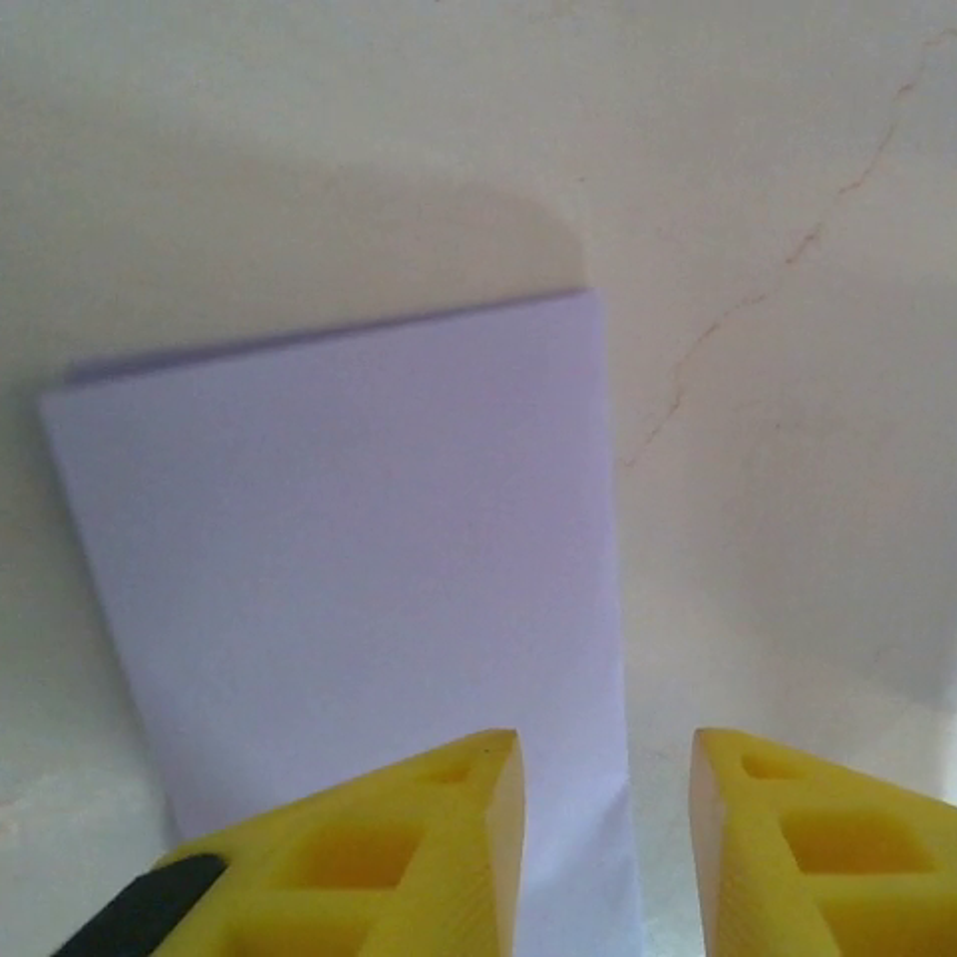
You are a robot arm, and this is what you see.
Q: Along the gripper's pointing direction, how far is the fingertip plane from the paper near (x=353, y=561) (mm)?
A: 49 millimetres
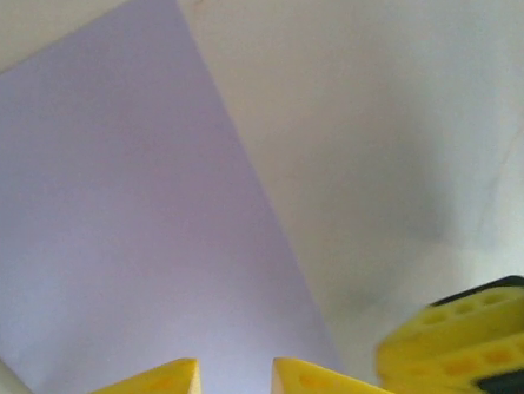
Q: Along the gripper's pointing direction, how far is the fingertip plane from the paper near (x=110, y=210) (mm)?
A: 51 millimetres
